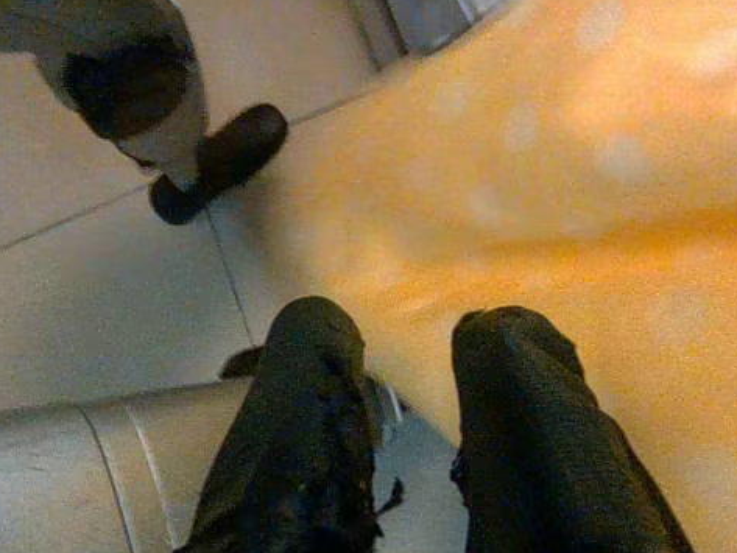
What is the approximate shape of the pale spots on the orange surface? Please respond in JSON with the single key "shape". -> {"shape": "round"}
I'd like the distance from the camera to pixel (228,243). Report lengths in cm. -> 70.9
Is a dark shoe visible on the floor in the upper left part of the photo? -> Yes, it is.
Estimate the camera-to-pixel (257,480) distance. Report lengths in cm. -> 6.5
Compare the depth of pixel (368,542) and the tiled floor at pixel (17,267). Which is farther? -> tiled floor at pixel (17,267)
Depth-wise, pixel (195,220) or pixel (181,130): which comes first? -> pixel (181,130)
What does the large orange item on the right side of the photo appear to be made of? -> Fabric
